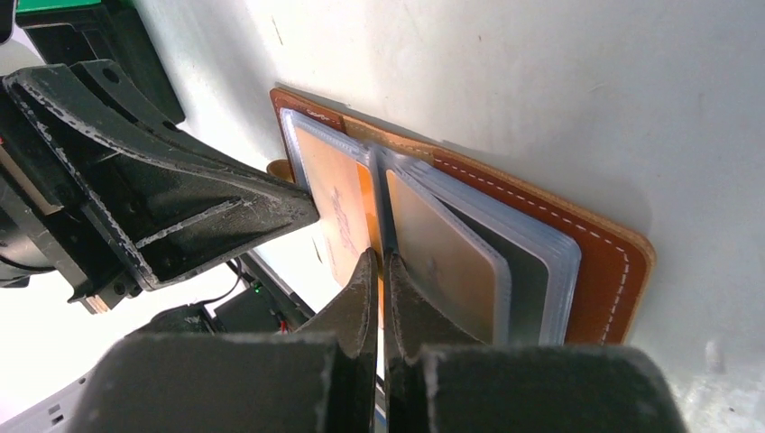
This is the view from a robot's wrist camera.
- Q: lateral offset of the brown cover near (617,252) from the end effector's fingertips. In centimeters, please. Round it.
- 5 centimeters to the right.
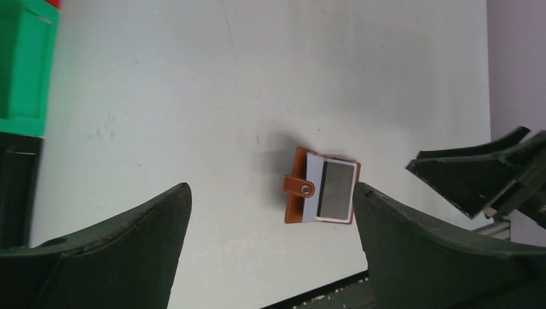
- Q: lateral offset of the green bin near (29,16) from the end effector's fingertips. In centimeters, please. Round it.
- 21 centimeters to the left.
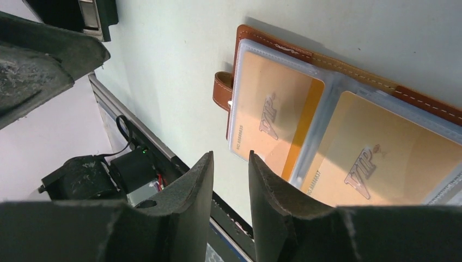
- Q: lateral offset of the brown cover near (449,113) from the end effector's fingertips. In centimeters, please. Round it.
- 9 centimeters to the right.
